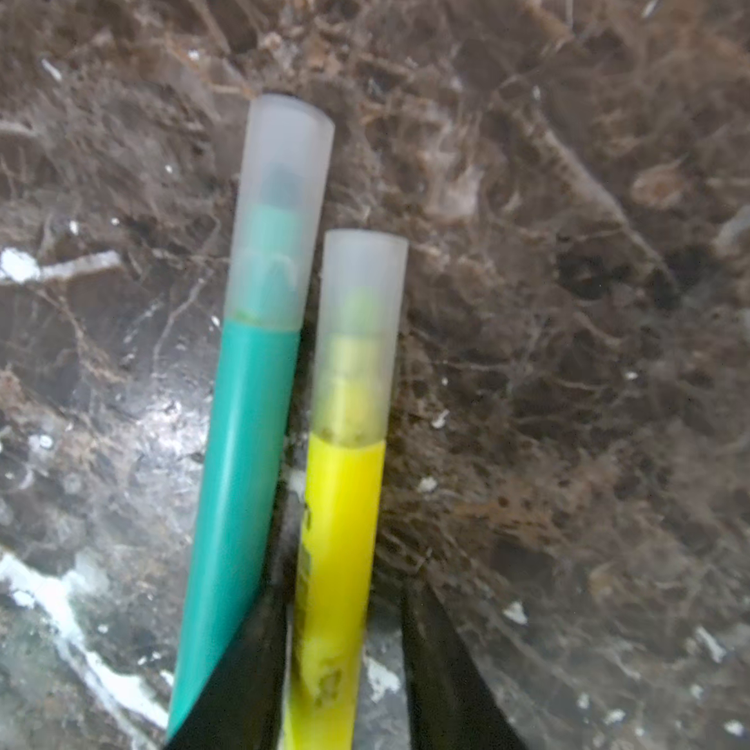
Question: In this picture, the translucent pen cap at (x=287, y=152) is left of the gripper or right?
Answer: Left

Question: What's the lateral misalignment of the yellow pen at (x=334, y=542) relative to the jaws?
Answer: 0.002 m left

Question: What vertical jog, in the tool frame, puts the fingertips in line with the yellow pen?
Answer: 0.024 m up

Question: how far forward must the claw go to be level with the translucent pen cap at (x=287, y=152)
Answer: 0.021 m

Question: How far vertically does the translucent pen cap at (x=287, y=152) sit from the gripper's forward line, in the gripper's own frame?
Answer: 0.084 m up

